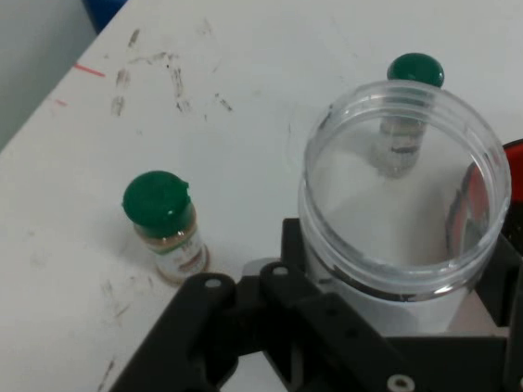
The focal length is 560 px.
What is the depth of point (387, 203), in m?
0.185
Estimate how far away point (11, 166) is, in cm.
46.0
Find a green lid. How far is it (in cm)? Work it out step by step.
Pixel: (158, 203)
Opposite edges: (150, 171), (163, 237)
Size in the image = sqrt((163 - 150)**2 + (237 - 171)**2) = 67 px
True size ~ 4.0 cm
Distance from the camera = focal length * true size / size in the image = 560 * 4.0 / 67 = 33.4 cm
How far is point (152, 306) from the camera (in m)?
0.396
